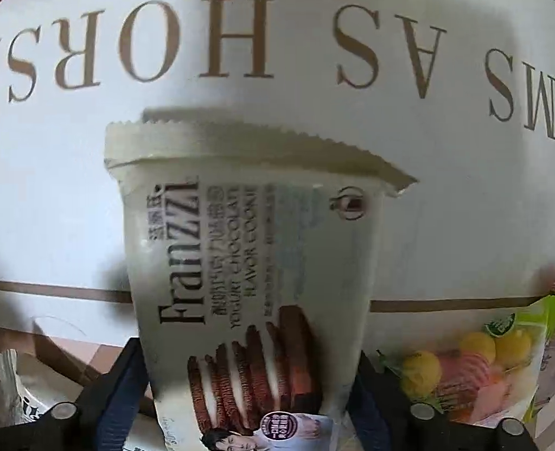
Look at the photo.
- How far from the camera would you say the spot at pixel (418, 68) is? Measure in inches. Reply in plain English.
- From the lens, the spot at pixel (418, 68) is about 3.4 inches away.
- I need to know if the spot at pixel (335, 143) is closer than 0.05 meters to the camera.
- No
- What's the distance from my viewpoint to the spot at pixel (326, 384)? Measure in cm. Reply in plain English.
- The depth of the spot at pixel (326, 384) is 8.5 centimeters.
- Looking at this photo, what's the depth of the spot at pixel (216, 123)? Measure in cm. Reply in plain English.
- The spot at pixel (216, 123) lies at roughly 8.7 centimeters from the camera.
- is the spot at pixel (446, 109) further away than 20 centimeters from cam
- No
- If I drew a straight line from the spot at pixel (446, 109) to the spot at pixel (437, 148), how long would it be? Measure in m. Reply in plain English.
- The spot at pixel (446, 109) and the spot at pixel (437, 148) are 0.013 meters apart.
